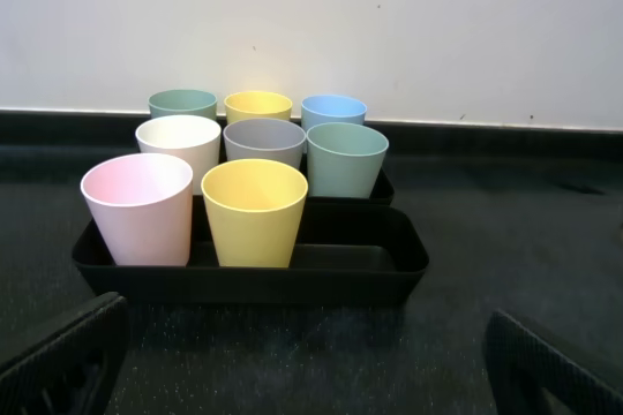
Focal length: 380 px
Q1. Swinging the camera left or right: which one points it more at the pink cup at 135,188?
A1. left

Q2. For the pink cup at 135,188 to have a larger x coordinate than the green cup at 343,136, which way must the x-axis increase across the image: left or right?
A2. left

